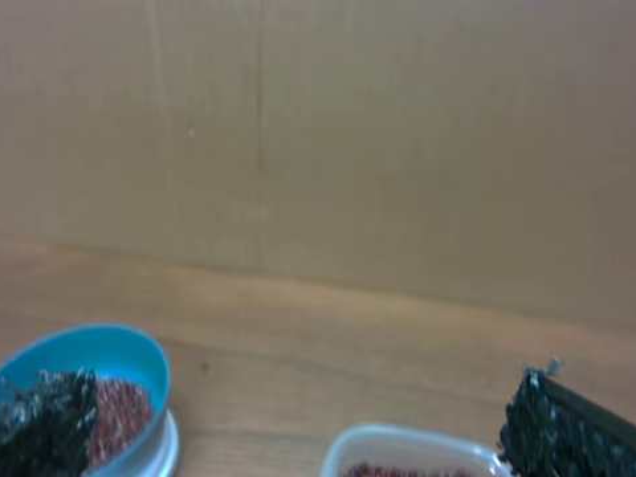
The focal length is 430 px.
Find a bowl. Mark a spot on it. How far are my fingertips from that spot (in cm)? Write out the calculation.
Where the fingertips would meet: pixel (307, 394), depth ~ 9.5 cm
Bowl: pixel (378, 444), depth ~ 38.0 cm
Ahead = object depth - fingertip depth = 38.0 - 9.5 = 28.5 cm
Right of the fingertips ~ 6.3 cm
Down from the fingertips ~ 15.0 cm
Distance = sqrt(ahead**2 + right**2 + down**2) = sqrt(28.5**2 + 6.3**2 + 15.0**2) = 32.8 cm
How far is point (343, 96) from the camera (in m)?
0.517
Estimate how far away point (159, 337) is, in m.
0.566
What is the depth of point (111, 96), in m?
0.580
